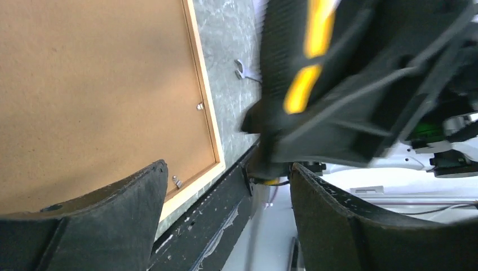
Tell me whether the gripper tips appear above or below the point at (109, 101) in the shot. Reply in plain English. In the shot, the gripper tips are below the point at (109, 101).
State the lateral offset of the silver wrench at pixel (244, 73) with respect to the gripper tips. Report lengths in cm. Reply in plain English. Estimate: 2 centimetres right.
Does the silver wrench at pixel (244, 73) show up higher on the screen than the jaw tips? Yes.
